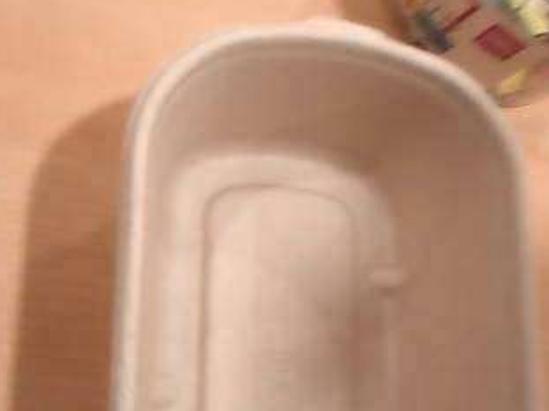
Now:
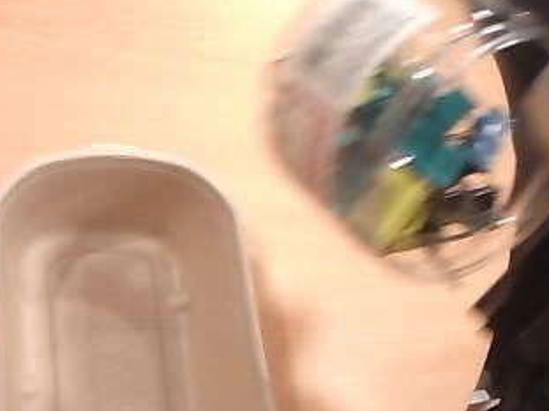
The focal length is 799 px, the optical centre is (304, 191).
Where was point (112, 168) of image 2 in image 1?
[334, 64]
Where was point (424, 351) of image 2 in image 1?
out of view
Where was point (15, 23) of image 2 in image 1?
out of view
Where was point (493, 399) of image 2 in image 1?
out of view
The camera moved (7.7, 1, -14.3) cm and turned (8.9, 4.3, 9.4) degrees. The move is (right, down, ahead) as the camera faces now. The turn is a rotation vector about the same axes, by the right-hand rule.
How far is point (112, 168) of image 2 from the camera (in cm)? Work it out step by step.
In image 1: (334, 64)
Lens distortion: small
Corrected for the turn = (334, 64) rotated by (-8.9, -4.3, -9.4) degrees = (263, 190)
Parallax in x = 263 - 112 = 151 px
Pixels from centre = 263 - 304 = -41 px
Depth = (focal length * move right - pixels from centre * move ahead) / parallax = (799 * 7.7 - (-41) * (-14.3)) / 151 = (6152.3 - 586.3) / 151 = 5566 / 151 = 36.9 cm
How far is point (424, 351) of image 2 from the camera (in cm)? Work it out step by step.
In image 1: out of view, so can't triangulate
Depth: about 44.6 cm
